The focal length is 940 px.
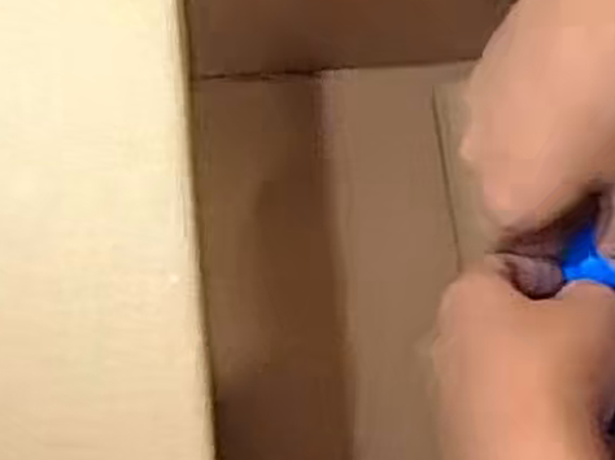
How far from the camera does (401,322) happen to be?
1.269 ft

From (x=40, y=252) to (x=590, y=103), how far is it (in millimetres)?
169

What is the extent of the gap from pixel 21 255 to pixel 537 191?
0.535 feet

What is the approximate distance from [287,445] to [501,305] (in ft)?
0.404

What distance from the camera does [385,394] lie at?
0.383 m

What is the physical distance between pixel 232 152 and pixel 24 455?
6.50 inches

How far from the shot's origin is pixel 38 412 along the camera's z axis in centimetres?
27.1

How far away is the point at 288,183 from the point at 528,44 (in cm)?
13.2

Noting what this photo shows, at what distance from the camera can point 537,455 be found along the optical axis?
0.770 ft

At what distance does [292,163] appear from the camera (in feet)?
1.294

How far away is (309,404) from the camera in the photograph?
0.380 meters

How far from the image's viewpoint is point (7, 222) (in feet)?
0.936

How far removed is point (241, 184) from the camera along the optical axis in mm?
390

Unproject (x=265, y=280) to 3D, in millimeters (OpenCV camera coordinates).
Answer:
(-17, 21, 384)

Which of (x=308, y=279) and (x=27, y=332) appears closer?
(x=27, y=332)

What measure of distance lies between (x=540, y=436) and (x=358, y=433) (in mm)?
151

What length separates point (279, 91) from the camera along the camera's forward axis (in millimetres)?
402

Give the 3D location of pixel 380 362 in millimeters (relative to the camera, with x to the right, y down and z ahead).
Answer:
(30, 54, 385)

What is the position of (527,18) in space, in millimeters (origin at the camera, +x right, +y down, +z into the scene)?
(68, -65, 292)
